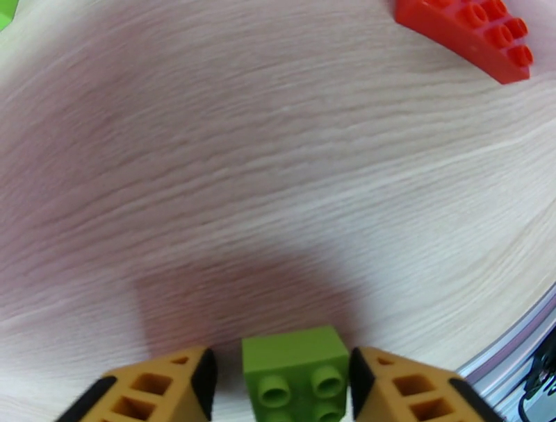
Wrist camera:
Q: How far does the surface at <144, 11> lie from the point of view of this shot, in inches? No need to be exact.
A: 3 inches.
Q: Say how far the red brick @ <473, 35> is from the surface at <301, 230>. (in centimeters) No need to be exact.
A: 9 centimeters.
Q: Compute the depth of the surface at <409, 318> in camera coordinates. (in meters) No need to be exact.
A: 0.10 meters.
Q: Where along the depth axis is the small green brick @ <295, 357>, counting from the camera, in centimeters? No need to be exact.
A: 8 centimeters.
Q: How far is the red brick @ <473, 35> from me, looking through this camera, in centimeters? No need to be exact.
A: 7 centimeters.
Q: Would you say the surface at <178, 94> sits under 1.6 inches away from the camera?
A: No.
